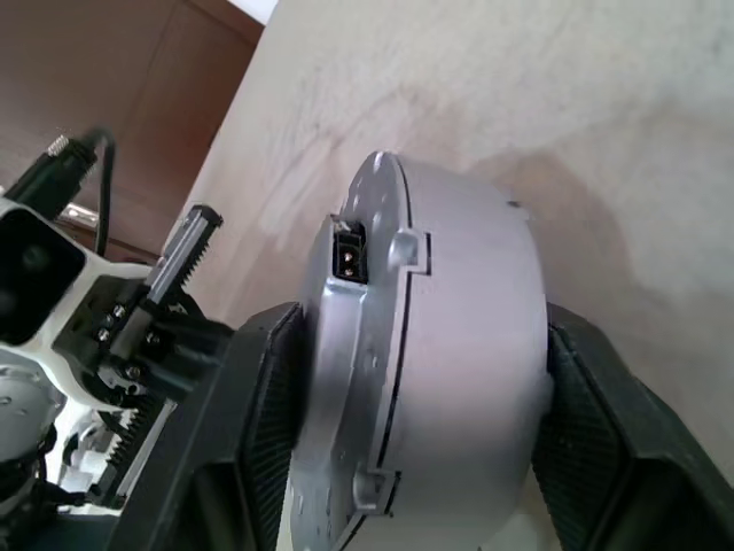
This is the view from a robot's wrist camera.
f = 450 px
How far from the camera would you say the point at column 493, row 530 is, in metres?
roughly 0.078m

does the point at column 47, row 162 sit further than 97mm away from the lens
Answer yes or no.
yes

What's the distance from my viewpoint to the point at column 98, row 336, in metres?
roughly 0.153m

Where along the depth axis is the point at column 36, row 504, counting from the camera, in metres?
roughly 0.345m

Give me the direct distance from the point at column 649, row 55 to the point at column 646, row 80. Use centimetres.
roughly 0.7cm

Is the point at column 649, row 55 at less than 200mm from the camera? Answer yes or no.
yes

